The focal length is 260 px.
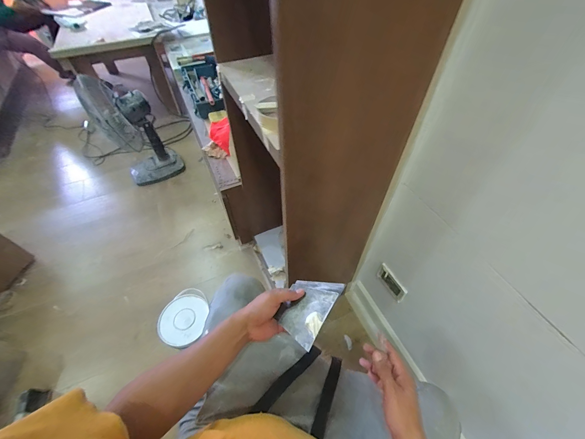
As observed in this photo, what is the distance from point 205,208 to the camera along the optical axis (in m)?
1.47

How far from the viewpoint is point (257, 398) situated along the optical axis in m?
0.51

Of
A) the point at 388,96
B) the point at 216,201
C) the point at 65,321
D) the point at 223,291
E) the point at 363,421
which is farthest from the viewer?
the point at 216,201

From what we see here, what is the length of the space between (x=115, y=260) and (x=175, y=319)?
653 millimetres

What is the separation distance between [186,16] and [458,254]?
2563 mm

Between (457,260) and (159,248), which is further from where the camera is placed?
(159,248)

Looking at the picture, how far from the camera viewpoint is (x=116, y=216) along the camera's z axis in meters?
1.45

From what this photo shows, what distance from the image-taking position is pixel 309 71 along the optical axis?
0.35 m

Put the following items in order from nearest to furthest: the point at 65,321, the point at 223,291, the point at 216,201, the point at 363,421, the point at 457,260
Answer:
1. the point at 363,421
2. the point at 223,291
3. the point at 457,260
4. the point at 65,321
5. the point at 216,201

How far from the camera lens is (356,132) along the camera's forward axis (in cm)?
45.8

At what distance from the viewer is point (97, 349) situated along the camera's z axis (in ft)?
3.51

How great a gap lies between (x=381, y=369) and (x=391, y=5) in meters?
0.55

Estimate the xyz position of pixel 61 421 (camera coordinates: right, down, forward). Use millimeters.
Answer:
(-237, 206, 265)

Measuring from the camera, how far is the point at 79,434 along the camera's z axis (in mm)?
263

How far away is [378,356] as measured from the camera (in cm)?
46.3

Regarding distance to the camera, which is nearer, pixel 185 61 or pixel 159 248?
pixel 159 248

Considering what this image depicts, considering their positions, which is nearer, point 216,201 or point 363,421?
point 363,421

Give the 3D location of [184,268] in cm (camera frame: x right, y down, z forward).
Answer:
(-51.3, 23.1, 123.3)

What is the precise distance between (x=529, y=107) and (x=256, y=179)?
79.6 centimetres

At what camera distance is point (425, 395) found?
1.965 feet

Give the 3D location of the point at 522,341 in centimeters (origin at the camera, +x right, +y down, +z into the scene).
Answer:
(60.0, 31.8, 67.6)

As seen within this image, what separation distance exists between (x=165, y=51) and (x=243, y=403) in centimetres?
205.5

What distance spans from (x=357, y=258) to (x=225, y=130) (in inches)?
29.58
